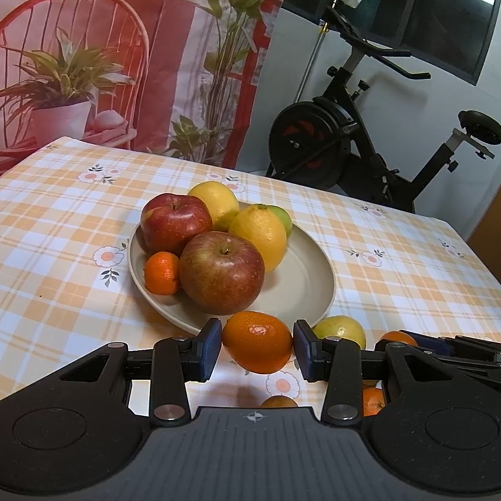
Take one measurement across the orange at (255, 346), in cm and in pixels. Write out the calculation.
Actual span ≈ 3.2 cm
Endpoints: (249, 371), (265, 313)
Span in pixels = √((265 − 249)² + (371 − 313)²) = 60 px
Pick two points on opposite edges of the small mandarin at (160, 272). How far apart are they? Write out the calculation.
Actual span ≈ 3.4 cm
Endpoints: (160, 252), (162, 295)
Span in pixels = √((162 − 160)² + (295 − 252)²) = 43 px
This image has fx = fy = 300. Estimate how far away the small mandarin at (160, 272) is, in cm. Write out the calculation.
Depth = focal length × actual span ÷ span in pixels = 300 × 3.4 ÷ 43 = 23.7 cm
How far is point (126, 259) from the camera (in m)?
0.265
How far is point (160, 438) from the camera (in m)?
0.051
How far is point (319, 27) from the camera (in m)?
1.290
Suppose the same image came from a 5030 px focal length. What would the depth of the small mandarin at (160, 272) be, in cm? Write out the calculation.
Depth = focal length × actual span ÷ span in pixels = 5030 × 3.4 ÷ 43 = 397.7 cm
